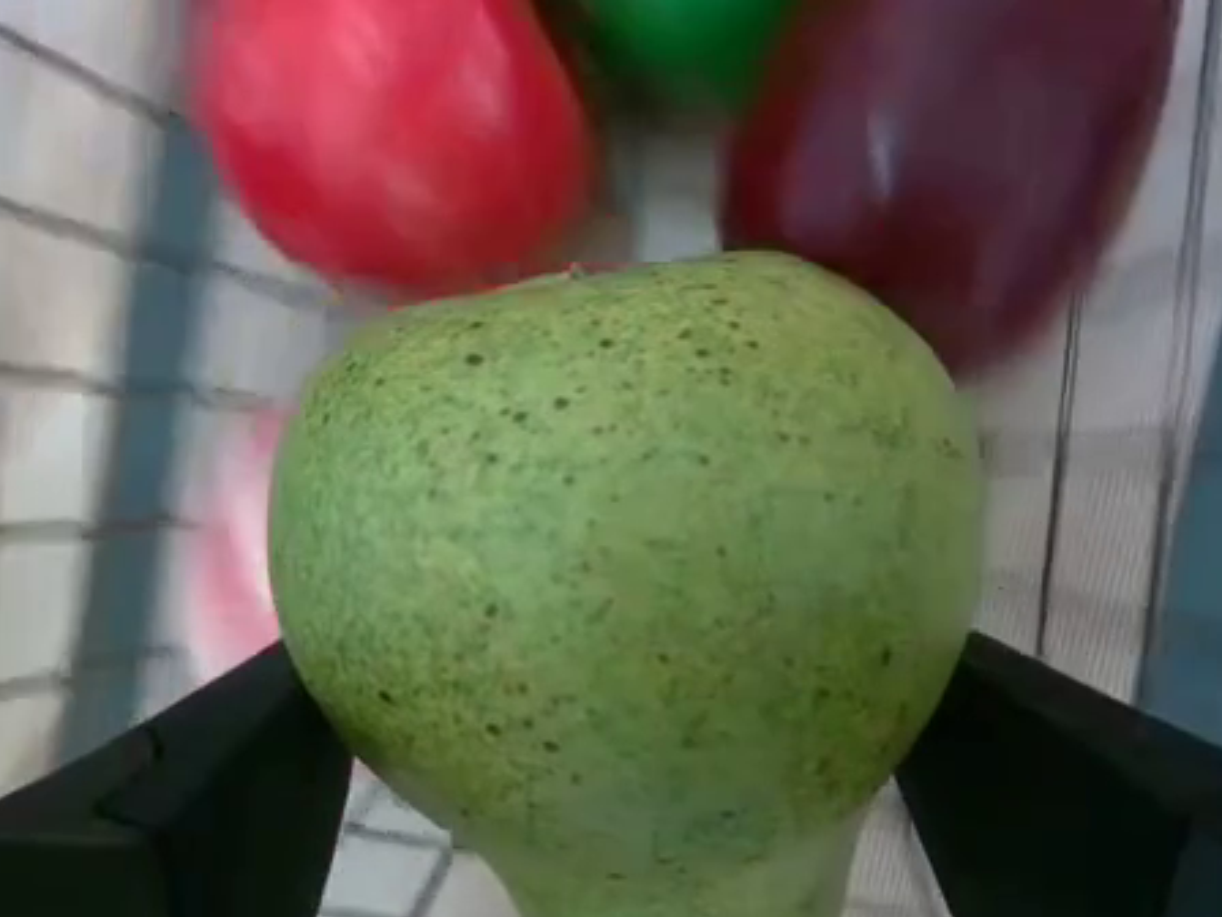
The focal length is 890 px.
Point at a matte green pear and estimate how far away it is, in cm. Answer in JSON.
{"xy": [623, 506], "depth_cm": 6.2}
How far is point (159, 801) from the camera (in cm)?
6.2
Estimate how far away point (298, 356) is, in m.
0.238
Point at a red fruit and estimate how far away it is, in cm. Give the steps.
Pixel: (394, 113)
Edge pixels: (214, 147), (590, 147)
Size in pixels = 590 - 214 = 376 px
Real size: about 7.3 cm
Distance = focal length * real size / size in pixels = 890 * 7.3 / 376 = 17.3 cm
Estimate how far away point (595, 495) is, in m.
0.063
